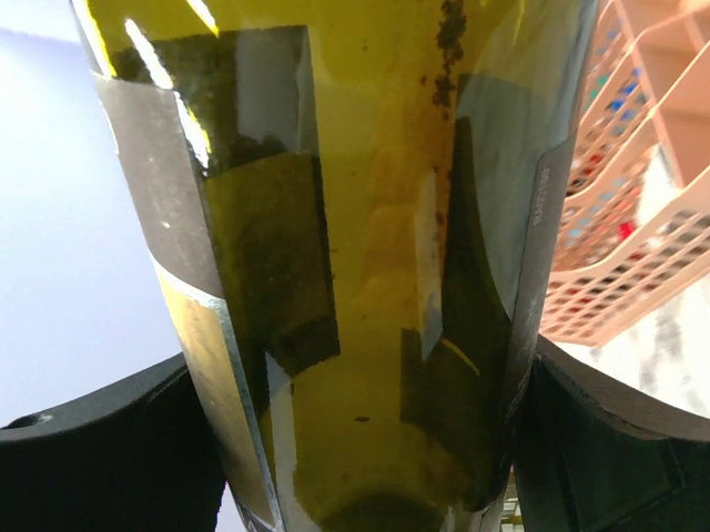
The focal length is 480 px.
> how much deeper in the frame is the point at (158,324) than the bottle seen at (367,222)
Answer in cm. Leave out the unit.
59.5
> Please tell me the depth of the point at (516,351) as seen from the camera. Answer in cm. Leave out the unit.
7.9
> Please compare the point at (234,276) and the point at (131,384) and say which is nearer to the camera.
point at (234,276)
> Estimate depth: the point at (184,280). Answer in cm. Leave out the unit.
7.1
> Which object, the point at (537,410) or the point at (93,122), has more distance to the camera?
point at (93,122)
